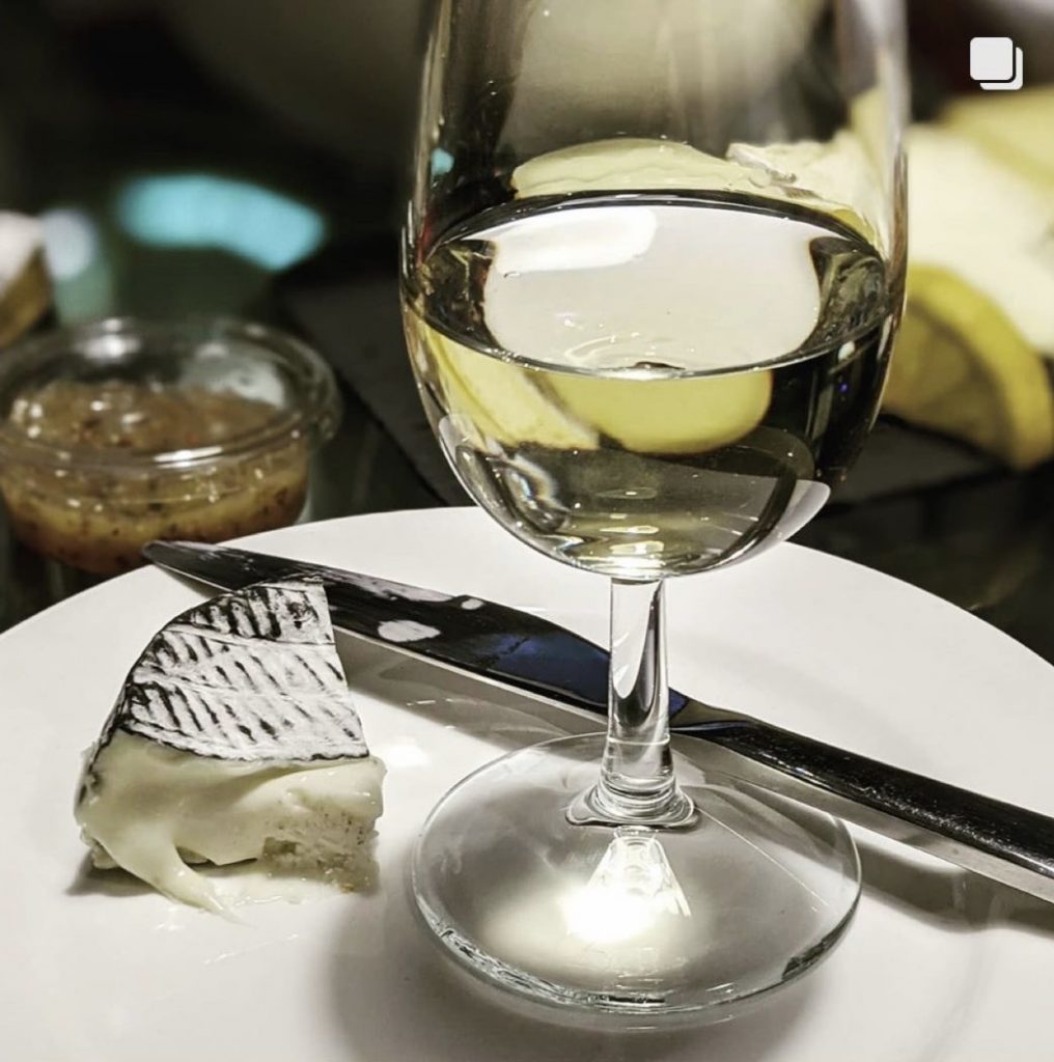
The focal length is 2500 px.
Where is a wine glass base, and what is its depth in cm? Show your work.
Position in the image: (631, 888)
Edges: (411, 869), (854, 907)
Size in pixels = sqrt((854 - 411)**2 + (907 - 869)**2) = 445 px
Real size ~ 6.2 cm
Distance = focal length * real size / size in pixels = 2500 * 6.2 / 445 = 34.8 cm
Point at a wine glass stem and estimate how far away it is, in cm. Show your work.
Position in the image: (637, 719)
Edges: (634, 823), (639, 583)
Size in pixels = sqrt((639 - 634)**2 + (823 - 583)**2) = 240 px
Real size ~ 3.5 cm
Distance = focal length * real size / size in pixels = 2500 * 3.5 / 240 = 36.5 cm
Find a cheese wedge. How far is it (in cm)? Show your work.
Position in the image: (234, 753)
Edges: (159, 890), (324, 590)
Size in pixels = sqrt((324 - 159)**2 + (890 - 590)**2) = 342 px
Real size ~ 4.8 cm
Distance = focal length * real size / size in pixels = 2500 * 4.8 / 342 = 35.1 cm
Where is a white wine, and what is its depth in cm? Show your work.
Position in the image: (650, 370)
Edges: (416, 370), (884, 370)
Size in pixels = 884 - 416 = 468 px
Real size ~ 6.0 cm
Distance = focal length * real size / size in pixels = 2500 * 6.0 / 468 = 32.1 cm
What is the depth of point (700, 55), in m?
0.33
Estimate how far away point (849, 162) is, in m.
0.32
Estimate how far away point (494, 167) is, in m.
0.33
